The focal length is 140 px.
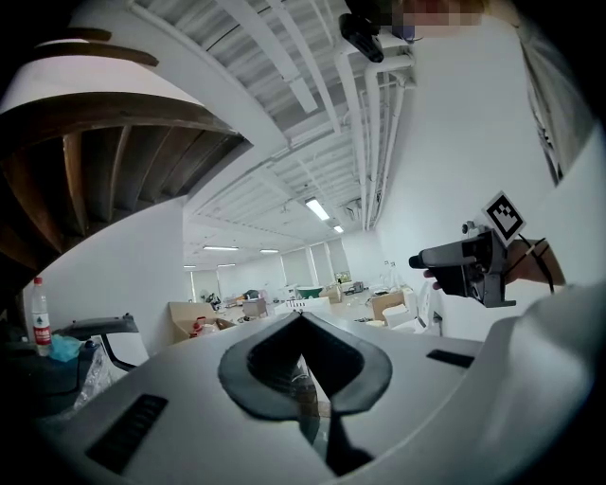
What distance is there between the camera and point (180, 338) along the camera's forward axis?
0.915m

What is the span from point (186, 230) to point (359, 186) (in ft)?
12.958

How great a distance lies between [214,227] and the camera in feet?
8.767

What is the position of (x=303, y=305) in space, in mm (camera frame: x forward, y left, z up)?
(3700, -86, -1690)

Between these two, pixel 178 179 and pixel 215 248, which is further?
pixel 215 248

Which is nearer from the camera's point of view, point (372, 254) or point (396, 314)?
point (396, 314)

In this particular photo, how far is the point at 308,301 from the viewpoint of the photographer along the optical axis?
3.719 m

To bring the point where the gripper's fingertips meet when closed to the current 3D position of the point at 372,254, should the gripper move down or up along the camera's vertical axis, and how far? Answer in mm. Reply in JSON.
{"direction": "down", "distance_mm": 362}

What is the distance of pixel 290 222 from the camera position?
3.993m

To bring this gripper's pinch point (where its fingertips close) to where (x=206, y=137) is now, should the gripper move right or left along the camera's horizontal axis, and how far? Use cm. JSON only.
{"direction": "left", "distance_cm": 76.0}

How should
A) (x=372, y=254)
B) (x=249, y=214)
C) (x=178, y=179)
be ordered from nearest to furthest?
(x=178, y=179) → (x=249, y=214) → (x=372, y=254)

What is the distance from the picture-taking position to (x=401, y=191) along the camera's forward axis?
1748 mm

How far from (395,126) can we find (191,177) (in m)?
2.215

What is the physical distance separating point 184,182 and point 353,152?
2.151 m

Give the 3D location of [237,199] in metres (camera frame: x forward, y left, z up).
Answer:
(2.290, 1.086, 0.760)

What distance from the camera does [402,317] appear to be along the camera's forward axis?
1.993 meters

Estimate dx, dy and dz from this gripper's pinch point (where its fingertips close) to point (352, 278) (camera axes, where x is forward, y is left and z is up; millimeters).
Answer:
(5273, -2065, -1358)

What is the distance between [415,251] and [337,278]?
397.8cm

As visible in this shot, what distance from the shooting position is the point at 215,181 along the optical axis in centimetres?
139.0

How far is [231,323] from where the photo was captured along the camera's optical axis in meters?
1.370

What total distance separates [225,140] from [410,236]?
2647mm

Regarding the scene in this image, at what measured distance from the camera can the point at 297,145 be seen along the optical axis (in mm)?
1188

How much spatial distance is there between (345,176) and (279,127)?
155.4 cm

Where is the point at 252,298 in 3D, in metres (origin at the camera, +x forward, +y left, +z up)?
(5.598, 2.004, -2.324)

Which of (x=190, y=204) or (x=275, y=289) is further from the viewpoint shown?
(x=275, y=289)

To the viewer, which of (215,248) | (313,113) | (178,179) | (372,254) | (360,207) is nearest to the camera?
(313,113)

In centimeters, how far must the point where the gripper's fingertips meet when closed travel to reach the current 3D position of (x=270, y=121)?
129.2
